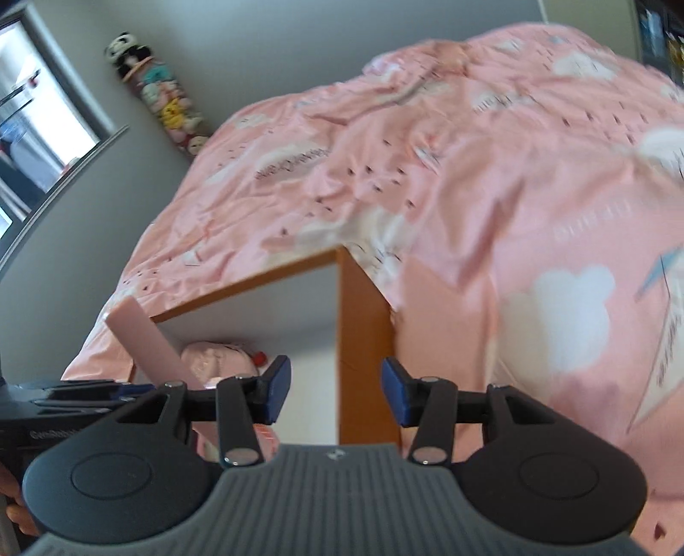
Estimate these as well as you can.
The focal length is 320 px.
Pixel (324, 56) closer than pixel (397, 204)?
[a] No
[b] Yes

a

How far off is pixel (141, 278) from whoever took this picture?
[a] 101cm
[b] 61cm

b

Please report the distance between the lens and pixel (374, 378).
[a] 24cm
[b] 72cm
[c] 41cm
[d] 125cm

a

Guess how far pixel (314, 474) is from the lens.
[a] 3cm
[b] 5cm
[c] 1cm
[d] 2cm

b

